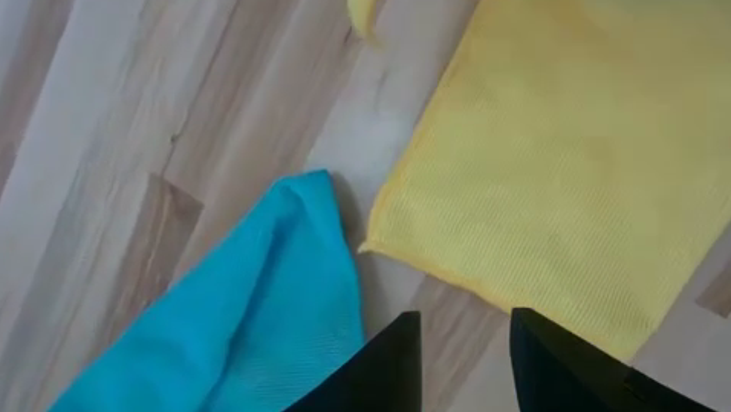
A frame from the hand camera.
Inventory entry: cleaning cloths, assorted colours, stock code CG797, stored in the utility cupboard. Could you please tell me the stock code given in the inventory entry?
CG797
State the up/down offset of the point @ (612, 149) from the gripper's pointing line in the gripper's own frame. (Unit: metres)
up 0.020
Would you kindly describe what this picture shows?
A blue cloth and a yellow cloth lie on a wood-patterned surface, with the dark jaws of a gripper at the bottom edge and a small bit of something yellow at the top.
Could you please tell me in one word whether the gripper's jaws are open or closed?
Open
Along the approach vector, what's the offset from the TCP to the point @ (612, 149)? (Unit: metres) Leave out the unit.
0.130
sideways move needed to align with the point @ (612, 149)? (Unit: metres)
right 0.078
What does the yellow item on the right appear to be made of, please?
Woven or knitted fabric
